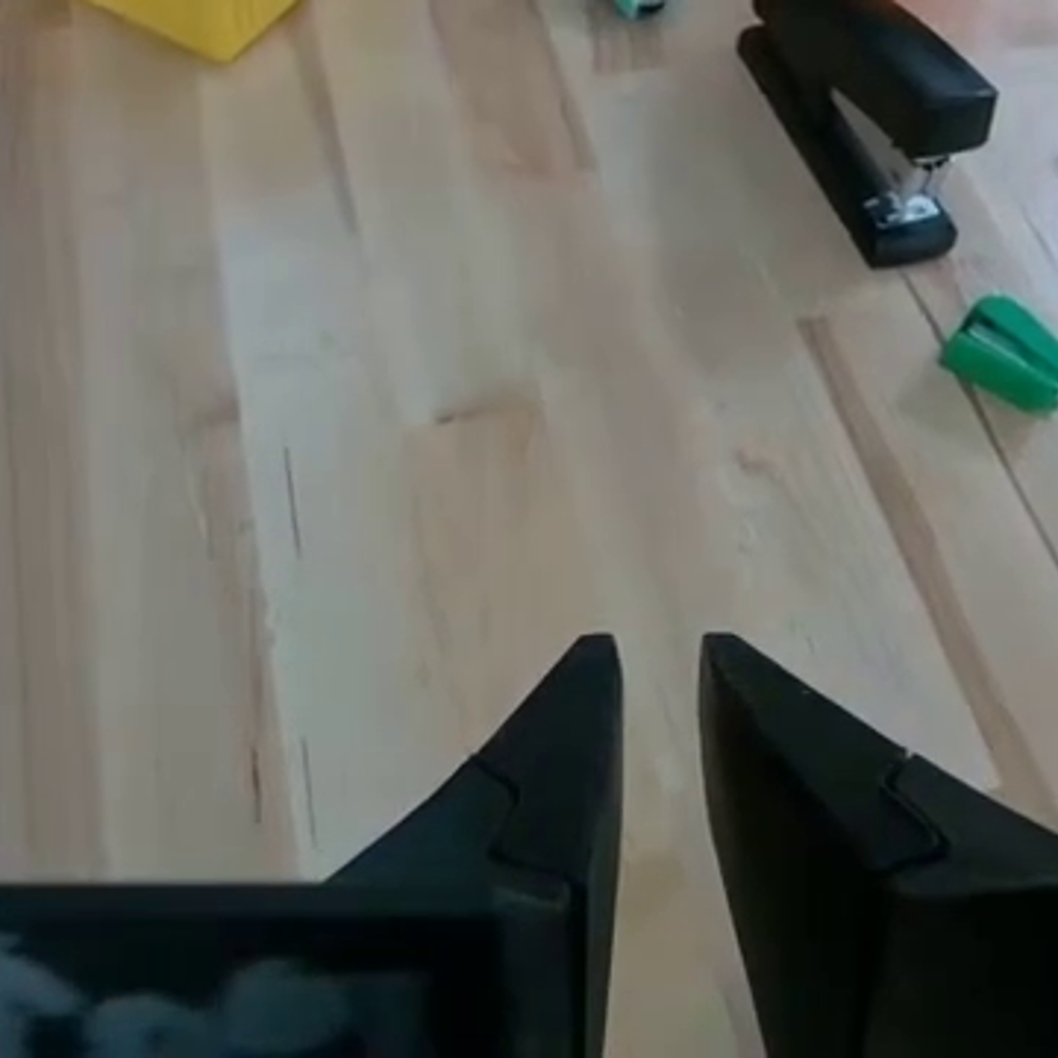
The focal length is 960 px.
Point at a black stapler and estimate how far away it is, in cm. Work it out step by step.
Position in the image: (871, 86)
Endpoints: (802, 156), (962, 58)
Apparent size = √((962 − 802)² + (156 − 58)²) = 188 px
Real size ≈ 6.5 cm
Depth = focal length × real size / apparent size = 960 × 6.5 / 188 = 33.2 cm
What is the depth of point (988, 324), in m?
0.298
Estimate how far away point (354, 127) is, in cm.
34.3
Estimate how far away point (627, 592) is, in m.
0.266
